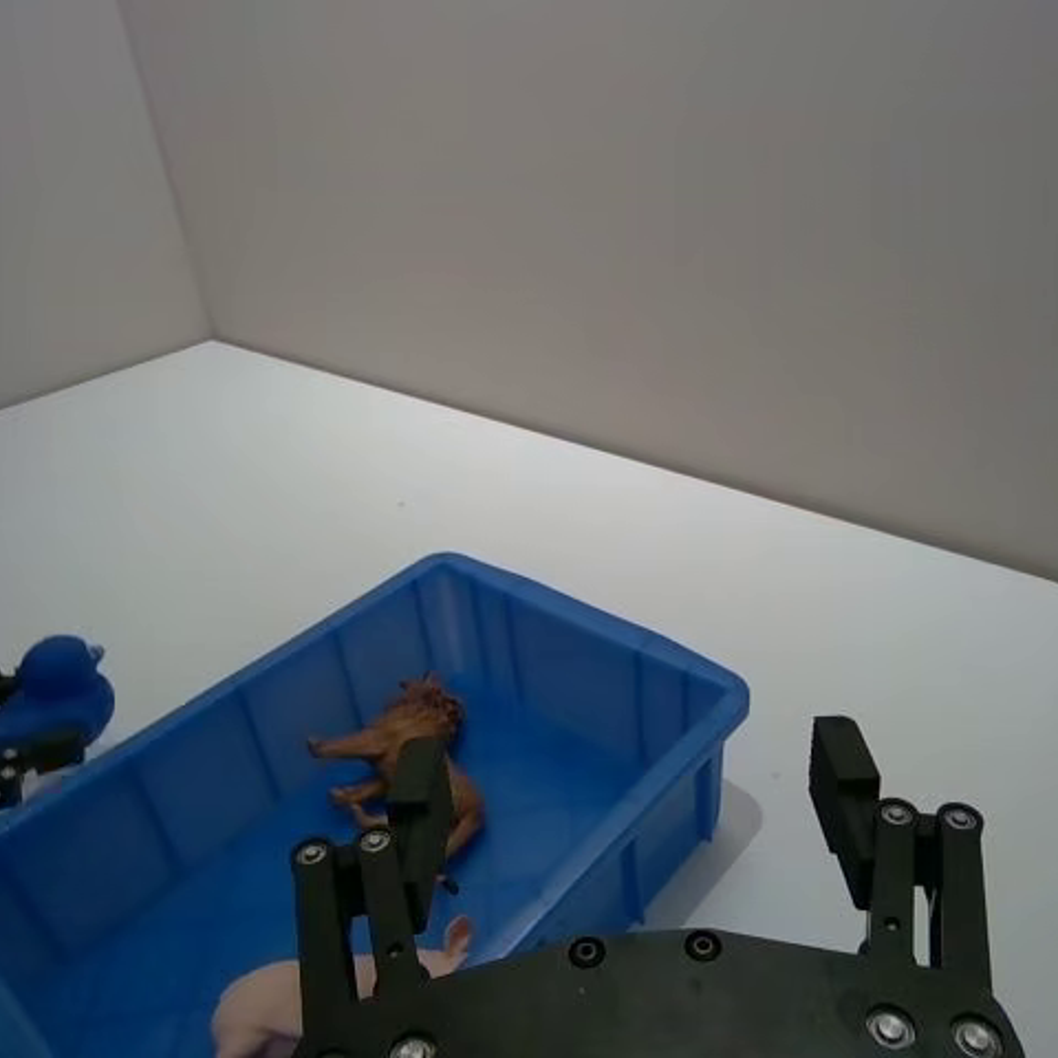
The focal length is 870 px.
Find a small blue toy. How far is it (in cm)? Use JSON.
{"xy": [62, 693], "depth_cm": 37.7}
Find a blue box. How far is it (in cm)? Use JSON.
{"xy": [87, 924], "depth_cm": 32.0}
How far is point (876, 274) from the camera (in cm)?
48.7
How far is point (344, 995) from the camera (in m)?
0.119
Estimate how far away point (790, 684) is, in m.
0.435
